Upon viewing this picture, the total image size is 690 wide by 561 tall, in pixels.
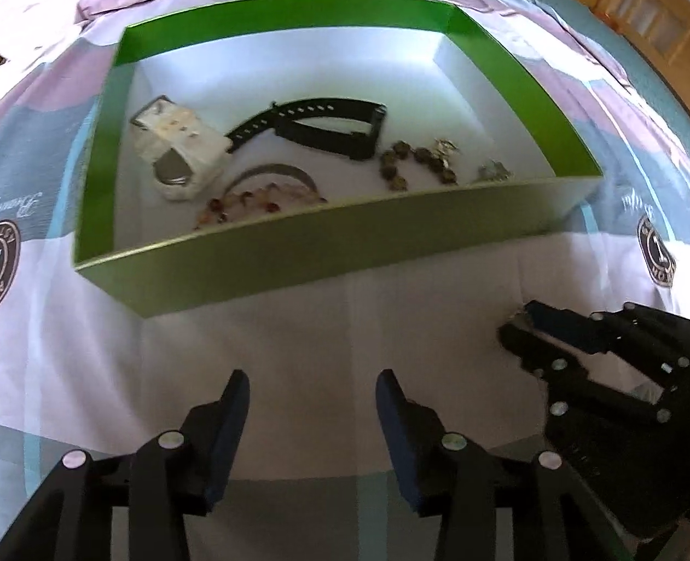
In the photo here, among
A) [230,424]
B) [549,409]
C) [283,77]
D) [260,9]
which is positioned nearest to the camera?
[230,424]

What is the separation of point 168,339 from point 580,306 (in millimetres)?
264

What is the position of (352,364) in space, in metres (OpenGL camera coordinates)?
(0.004, -0.042, -0.164)

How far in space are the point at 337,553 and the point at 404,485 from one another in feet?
0.33

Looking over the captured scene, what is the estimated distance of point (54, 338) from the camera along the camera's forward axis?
14.0 cm

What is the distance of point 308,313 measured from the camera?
17.0 centimetres

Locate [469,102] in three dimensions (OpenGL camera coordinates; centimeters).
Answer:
(11.3, 15.7, -25.4)

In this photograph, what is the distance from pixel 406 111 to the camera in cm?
23.7

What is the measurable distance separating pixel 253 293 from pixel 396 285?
0.08 metres

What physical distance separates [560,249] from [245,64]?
0.28 m

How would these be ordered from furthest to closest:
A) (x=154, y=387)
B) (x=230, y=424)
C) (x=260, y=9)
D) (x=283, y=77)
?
(x=283, y=77)
(x=260, y=9)
(x=154, y=387)
(x=230, y=424)

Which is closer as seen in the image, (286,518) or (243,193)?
(286,518)

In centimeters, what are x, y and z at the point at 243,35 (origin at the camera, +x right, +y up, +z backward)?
(-7.2, 19.0, -20.0)

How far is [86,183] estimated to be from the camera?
10.5 cm

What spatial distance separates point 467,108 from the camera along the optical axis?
25.3cm

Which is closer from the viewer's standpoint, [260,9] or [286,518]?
[286,518]

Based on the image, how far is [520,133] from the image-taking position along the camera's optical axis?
0.694 feet

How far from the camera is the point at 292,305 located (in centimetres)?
17.0

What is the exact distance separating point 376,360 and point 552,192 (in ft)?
0.43

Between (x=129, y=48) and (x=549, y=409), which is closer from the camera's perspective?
(x=549, y=409)

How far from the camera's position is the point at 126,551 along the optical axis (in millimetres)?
105

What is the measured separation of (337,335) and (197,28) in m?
0.24

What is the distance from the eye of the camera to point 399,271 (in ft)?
0.61
